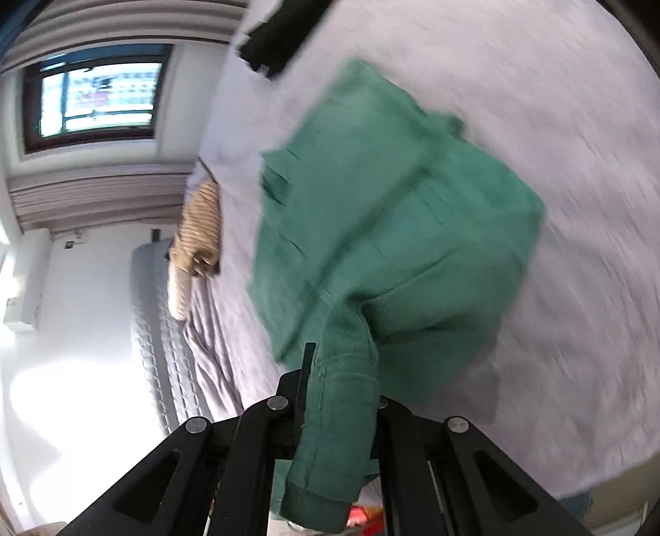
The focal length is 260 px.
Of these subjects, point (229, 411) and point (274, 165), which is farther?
point (229, 411)

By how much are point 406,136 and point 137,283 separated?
1.89 m

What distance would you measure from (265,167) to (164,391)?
52.28 inches

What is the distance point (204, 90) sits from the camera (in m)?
1.39

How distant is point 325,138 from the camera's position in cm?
35.3

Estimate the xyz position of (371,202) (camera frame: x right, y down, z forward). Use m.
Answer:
(0.046, -0.073, 0.288)

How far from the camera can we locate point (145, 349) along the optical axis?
48.45 inches

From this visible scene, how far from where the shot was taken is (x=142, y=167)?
154.0 centimetres

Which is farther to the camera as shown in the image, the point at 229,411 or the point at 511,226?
the point at 229,411

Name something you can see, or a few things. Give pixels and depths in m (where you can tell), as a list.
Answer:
- window (95, 100)
- quilted headboard (155, 335): 1.292 m
- striped tan garment (200, 232): 0.914 m

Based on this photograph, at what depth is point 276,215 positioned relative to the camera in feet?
1.63

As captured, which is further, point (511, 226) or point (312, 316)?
point (312, 316)

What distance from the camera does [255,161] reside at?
58.7 centimetres

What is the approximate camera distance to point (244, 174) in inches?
25.41

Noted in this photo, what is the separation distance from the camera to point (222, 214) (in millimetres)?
928

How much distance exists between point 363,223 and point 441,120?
148 mm

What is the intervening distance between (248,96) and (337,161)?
0.57 m

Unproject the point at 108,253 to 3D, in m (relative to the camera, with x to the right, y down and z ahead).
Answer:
(-1.759, -0.153, 1.544)
